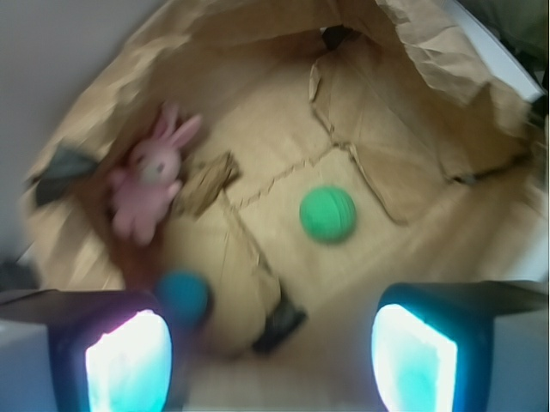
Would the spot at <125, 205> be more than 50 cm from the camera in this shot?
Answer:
No.
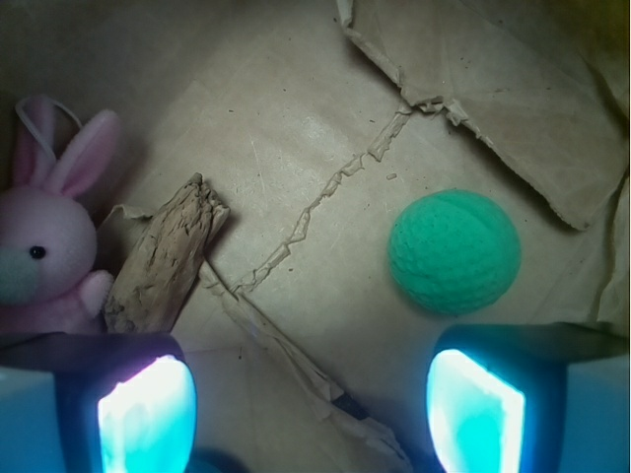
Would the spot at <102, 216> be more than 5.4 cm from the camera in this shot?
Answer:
Yes.
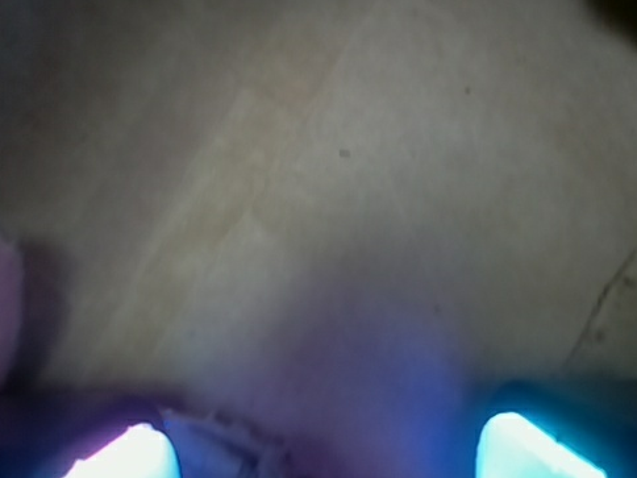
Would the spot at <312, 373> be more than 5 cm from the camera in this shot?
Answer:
Yes.
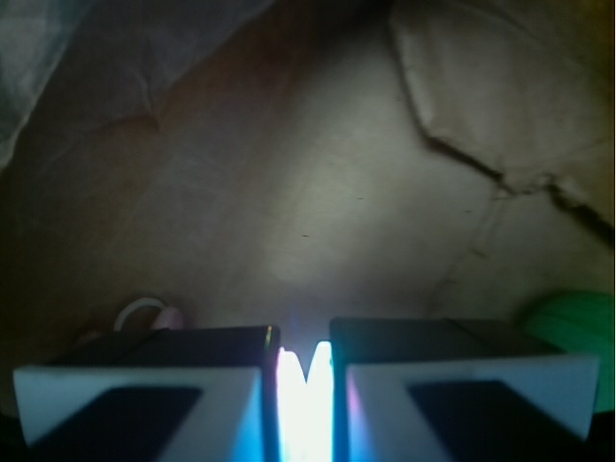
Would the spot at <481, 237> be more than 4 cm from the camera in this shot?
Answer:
Yes.
